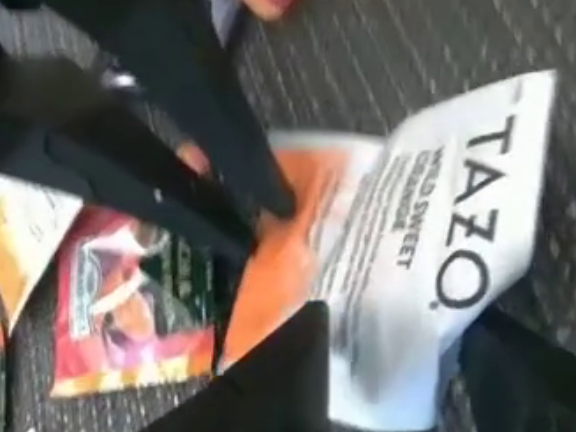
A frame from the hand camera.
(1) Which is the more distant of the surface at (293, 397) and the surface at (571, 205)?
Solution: surface at (571, 205)
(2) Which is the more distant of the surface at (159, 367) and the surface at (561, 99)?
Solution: surface at (159, 367)
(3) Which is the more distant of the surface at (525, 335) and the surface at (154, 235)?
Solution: surface at (154, 235)
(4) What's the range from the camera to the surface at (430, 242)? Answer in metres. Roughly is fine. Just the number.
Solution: 0.10
